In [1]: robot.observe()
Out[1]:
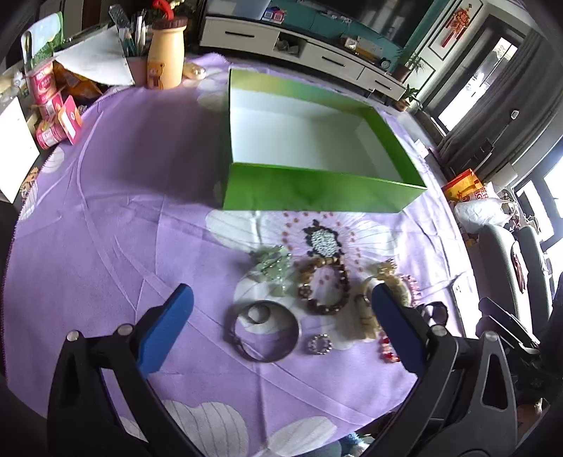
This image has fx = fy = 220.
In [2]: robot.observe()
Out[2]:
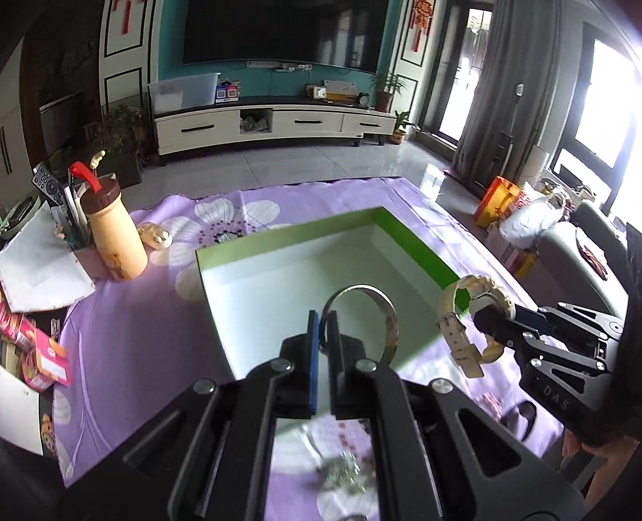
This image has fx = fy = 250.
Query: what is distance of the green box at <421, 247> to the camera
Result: It's 32.0 cm away.
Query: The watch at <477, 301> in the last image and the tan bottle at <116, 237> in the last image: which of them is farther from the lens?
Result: The tan bottle is further away.
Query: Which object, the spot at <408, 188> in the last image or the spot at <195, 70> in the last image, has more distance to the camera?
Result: Probably the spot at <195, 70> in the last image.
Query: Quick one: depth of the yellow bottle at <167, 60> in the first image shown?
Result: That's 25.0 cm.
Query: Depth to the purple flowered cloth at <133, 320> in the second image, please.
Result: 24.1 cm.
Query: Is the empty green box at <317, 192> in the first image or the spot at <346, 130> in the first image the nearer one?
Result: It looks like the empty green box at <317, 192> in the first image is nearer.
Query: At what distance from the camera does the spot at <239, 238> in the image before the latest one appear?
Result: It's roughly 21.5 cm from the lens.
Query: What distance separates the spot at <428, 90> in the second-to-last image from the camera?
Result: It's about 192.5 cm away.
